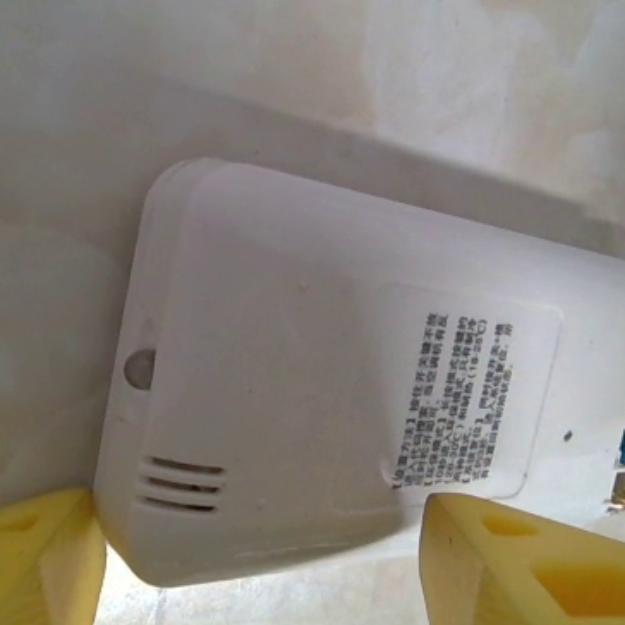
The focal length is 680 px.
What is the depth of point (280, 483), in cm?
8.5
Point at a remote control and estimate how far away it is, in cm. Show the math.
Position in the image: (354, 358)
Edges: (326, 555), (414, 208)
Span in pixels = sqrt((414 - 326)^2 + (555 - 208)^2) = 358 px
Real span ≈ 4.9 cm
Depth = focal length * real span / span in pixels = 680 * 4.9 / 358 = 9.3 cm
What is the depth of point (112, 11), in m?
0.084
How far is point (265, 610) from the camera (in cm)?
11.2
